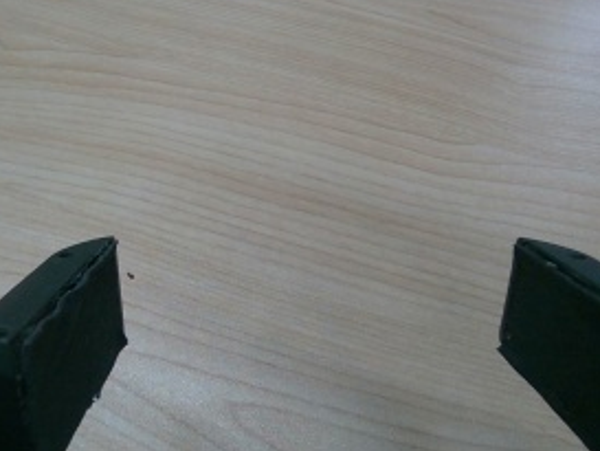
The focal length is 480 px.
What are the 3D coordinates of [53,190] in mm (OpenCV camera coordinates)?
(-91, -13, 170)

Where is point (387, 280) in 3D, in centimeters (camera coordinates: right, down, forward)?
(2.8, 1.8, 15.5)

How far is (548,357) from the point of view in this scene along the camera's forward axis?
0.284 feet

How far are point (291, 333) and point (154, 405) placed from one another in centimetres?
4.3

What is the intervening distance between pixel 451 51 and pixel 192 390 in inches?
7.65

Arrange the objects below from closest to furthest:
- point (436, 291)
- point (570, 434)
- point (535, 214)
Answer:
point (570, 434) < point (436, 291) < point (535, 214)

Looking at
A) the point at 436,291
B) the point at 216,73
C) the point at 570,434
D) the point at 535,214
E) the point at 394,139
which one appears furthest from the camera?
the point at 216,73

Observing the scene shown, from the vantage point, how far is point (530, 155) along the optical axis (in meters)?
0.193

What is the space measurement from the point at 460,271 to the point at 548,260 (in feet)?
0.240

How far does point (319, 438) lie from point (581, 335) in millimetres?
72

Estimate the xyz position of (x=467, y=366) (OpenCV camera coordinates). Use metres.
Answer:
(0.047, 0.040, 0.139)

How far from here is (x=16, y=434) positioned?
6.2 cm

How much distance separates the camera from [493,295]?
0.503ft

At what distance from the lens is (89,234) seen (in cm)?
15.9

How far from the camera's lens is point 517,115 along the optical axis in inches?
8.16

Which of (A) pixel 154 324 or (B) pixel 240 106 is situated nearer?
(A) pixel 154 324

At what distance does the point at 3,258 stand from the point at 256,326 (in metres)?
0.088

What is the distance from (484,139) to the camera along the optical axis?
0.646 ft

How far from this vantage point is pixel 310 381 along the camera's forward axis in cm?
13.3

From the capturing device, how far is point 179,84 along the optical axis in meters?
0.210

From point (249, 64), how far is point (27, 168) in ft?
0.347

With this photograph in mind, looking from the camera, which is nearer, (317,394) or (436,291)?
(317,394)

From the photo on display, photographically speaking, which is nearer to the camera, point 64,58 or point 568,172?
point 568,172
